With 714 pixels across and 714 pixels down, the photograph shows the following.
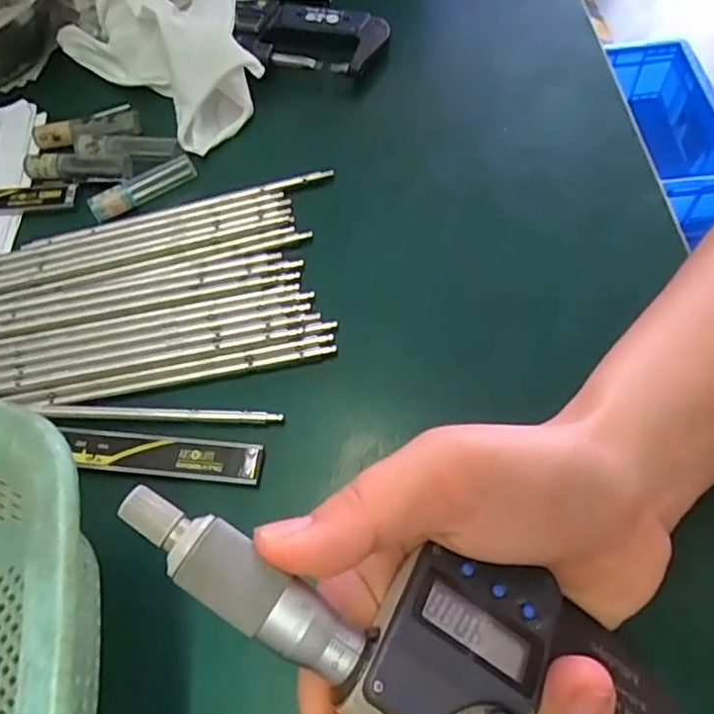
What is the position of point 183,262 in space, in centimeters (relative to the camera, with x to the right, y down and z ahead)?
(-8.4, -4.6, 30.5)

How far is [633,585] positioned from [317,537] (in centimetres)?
9.4

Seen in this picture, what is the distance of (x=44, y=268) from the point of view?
31.0 centimetres

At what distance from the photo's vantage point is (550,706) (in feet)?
0.511

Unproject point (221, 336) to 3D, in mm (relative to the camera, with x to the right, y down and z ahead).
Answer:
(-60, -9, 280)

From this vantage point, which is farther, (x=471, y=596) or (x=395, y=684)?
(x=471, y=596)

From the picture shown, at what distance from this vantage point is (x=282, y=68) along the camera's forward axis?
0.357 metres

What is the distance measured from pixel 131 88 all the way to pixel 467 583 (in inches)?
13.01

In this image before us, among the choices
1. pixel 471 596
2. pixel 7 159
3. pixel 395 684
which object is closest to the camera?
pixel 395 684

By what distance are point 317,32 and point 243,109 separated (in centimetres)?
6.7

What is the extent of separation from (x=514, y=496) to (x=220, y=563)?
0.075 metres

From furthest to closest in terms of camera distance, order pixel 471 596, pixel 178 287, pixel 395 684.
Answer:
pixel 178 287, pixel 471 596, pixel 395 684

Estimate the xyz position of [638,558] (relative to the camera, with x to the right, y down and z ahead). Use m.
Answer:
(0.079, 0.056, 0.179)

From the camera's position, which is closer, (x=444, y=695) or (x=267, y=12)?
(x=444, y=695)

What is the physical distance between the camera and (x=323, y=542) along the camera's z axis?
15.5 centimetres

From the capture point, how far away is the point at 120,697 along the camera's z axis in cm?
22.2

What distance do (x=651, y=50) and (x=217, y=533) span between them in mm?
1084

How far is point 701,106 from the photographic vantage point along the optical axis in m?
0.958

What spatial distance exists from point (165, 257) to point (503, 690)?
23.7cm

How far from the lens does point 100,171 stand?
338 mm

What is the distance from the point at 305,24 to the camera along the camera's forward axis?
36.2 cm

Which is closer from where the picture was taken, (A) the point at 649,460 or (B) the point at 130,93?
(A) the point at 649,460

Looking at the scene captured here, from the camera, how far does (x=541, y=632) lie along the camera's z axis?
168 millimetres
